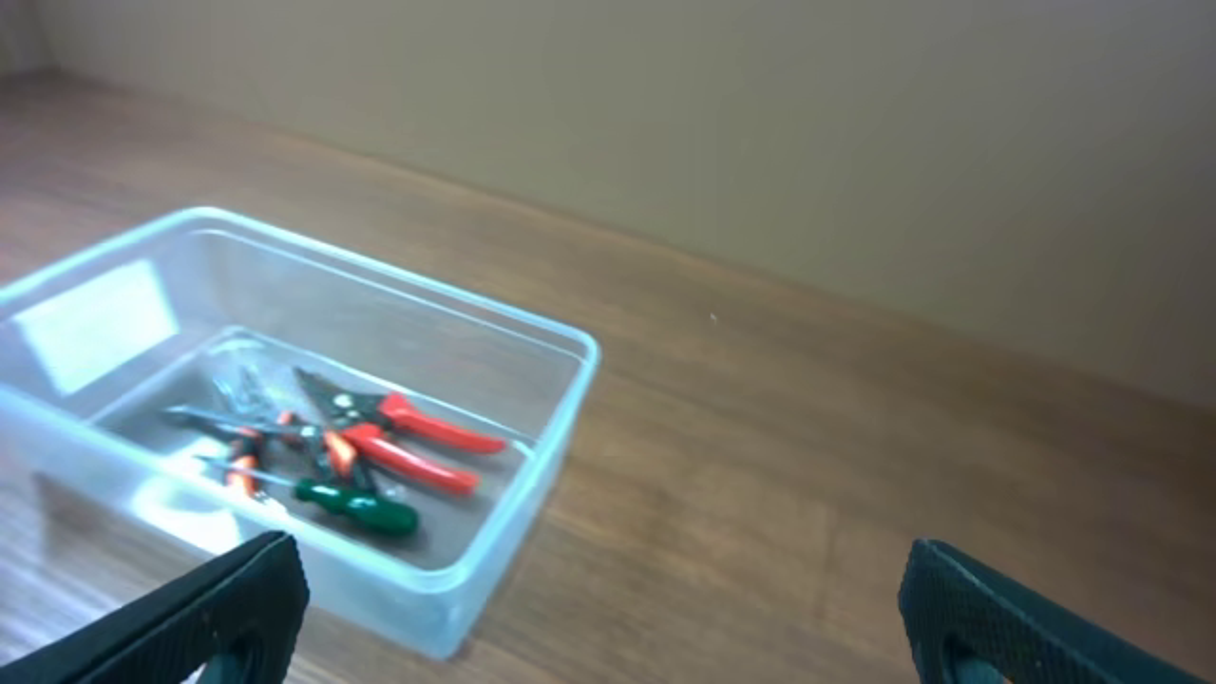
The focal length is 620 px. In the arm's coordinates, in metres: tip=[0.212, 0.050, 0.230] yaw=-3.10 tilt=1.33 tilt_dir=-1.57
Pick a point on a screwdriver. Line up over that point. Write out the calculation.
Screwdriver: at (386, 515)
Spot straight below the gripper: below the image
Offset right in the image ≈ -0.091 m
Offset up in the image ≈ 0.159 m
Image right, in the arm's axes = (cos(yaw), sin(yaw)) = (cos(-3.10), sin(-3.10)) = (-0.999, -0.042)
Image up, in the arm's axes = (-sin(yaw), cos(yaw)) = (0.042, -0.999)
Move = offset right · image right + offset up · image up = -0.091 · (-0.999, -0.042) + 0.159 · (0.042, -0.999) = (0.098, -0.155) m
Target = tip + move = (0.212, 0.050) + (0.098, -0.155) = (0.310, -0.105) m
Distance to move = √(0.098² + (-0.155)²) = 0.183 m
Lined up before the move (within 0.02 m)? 0.183 ≥ 0.02, so no
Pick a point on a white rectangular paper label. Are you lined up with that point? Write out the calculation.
White rectangular paper label: at (95, 325)
Spot straight below the gripper: below the image
Offset right in the image ≈ -0.293 m
Offset up in the image ≈ 0.249 m
Image right, in the arm's axes = (cos(yaw), sin(yaw)) = (cos(-3.10), sin(-3.10)) = (-0.999, -0.042)
Image up, in the arm's axes = (-sin(yaw), cos(yaw)) = (0.042, -0.999)
Move = offset right · image right + offset up · image up = -0.293 · (-0.999, -0.042) + 0.249 · (0.042, -0.999) = (0.303, -0.236) m
Target = tip + move = (0.212, 0.050) + (0.303, -0.236) = (0.515, -0.186) m
Distance to move = √(0.303² + (-0.236)²) = 0.384 m
Lined up (within 0.02 m)? 0.384 ≥ 0.02, so no
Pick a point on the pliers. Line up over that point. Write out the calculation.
Pliers: at (365, 415)
Spot straight below the gripper: below the image
Offset right in the image ≈ -0.128 m
Offset up in the image ≈ 0.241 m
Image right, in the arm's axes = (cos(yaw), sin(yaw)) = (cos(-3.10), sin(-3.10)) = (-0.999, -0.042)
Image up, in the arm's axes = (-sin(yaw), cos(yaw)) = (0.042, -0.999)
Move = offset right · image right + offset up · image up = -0.128 · (-0.999, -0.042) + 0.241 · (0.042, -0.999) = (0.138, -0.235) m
Target = tip + move = (0.212, 0.050) + (0.138, -0.235) = (0.350, -0.185) m
Distance to move = √(0.138² + (-0.235)²) = 0.273 m
Lined up before the move (within 0.02 m)? 0.273 ≥ 0.02, so no
